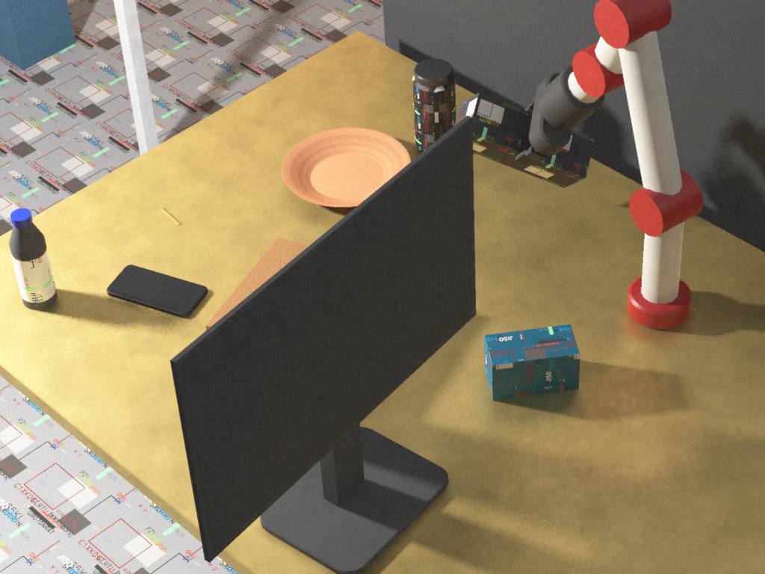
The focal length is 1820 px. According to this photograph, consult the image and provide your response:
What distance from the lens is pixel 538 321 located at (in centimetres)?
266.0

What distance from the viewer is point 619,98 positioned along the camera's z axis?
2.94m

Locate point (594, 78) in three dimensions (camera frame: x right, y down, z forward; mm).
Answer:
(294, -289, 2531)

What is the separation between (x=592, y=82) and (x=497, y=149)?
249 mm

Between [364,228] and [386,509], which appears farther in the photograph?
[386,509]

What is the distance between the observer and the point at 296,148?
9.714 feet

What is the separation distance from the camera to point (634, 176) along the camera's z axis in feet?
9.86

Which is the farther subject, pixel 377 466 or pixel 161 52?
pixel 161 52

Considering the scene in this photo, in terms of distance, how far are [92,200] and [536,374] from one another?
829 mm

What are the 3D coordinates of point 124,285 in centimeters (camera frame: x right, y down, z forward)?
(-38.9, -0.3, 275.1)

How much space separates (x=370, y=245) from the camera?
217.8 cm

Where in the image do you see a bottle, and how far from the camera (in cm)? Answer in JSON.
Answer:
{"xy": [31, 261], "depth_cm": 266.8}

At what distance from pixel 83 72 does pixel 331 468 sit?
8.674 ft

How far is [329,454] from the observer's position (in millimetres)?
2334

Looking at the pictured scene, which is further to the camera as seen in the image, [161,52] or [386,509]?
[161,52]

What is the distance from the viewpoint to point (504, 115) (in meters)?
2.73

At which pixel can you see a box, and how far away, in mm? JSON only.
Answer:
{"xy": [512, 139], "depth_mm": 2726}

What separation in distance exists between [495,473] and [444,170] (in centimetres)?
44.4

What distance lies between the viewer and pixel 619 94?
2.93 meters
